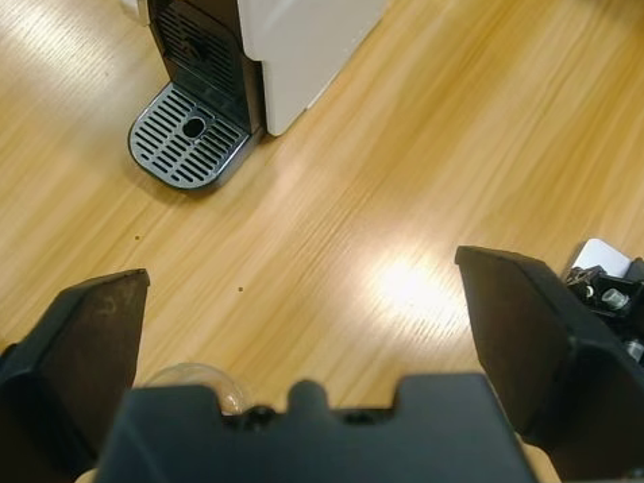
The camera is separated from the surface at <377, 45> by 0.413 metres.
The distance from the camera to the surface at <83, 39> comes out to 0.383 metres.
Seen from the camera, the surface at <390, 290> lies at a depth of 0.338 metres.
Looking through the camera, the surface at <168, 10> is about 0.267 metres away.
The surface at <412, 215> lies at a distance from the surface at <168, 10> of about 0.233 metres.
